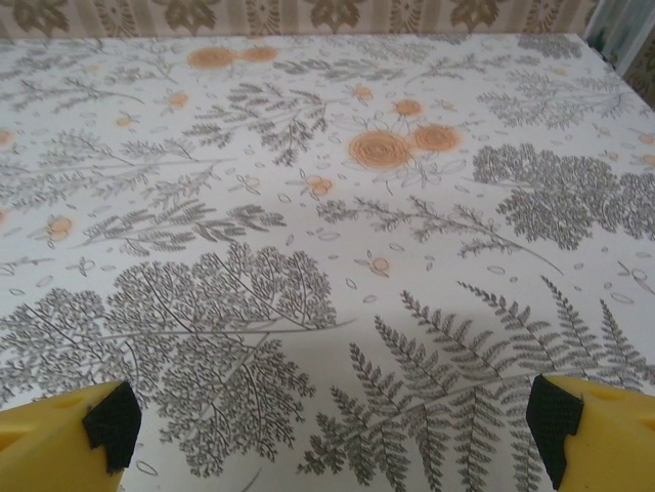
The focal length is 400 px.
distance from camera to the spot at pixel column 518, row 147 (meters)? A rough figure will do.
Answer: Around 0.27m.
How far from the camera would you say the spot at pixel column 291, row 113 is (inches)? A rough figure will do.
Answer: Looks like 11in.
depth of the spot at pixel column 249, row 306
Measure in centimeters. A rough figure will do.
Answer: 19cm or so.
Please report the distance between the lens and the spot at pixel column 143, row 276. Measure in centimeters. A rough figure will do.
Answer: About 20cm.
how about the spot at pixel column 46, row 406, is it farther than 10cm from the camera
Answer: no
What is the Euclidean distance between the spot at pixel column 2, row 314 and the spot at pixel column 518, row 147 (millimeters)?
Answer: Roughly 308mm.
